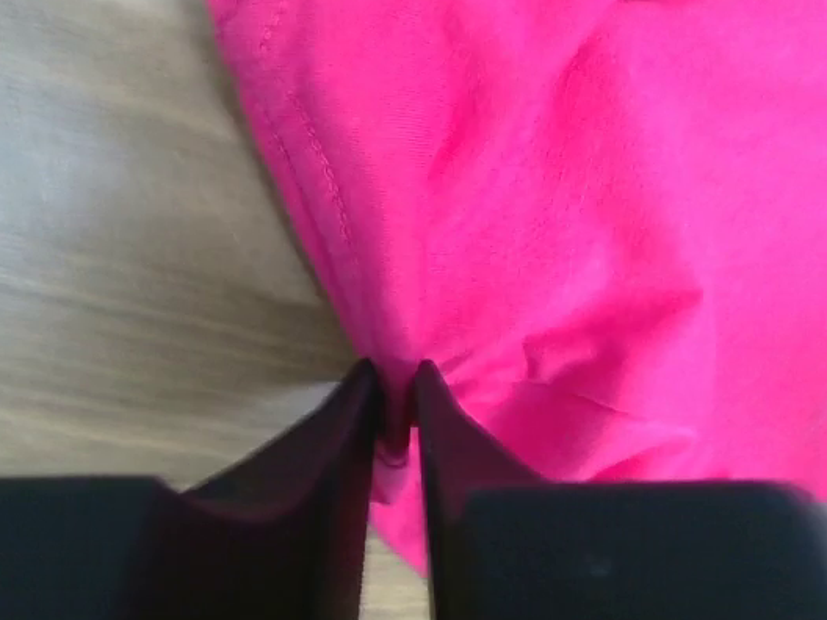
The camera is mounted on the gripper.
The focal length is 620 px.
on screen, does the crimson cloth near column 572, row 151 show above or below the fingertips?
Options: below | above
above
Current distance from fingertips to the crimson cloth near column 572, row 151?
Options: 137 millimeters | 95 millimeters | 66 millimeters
66 millimeters
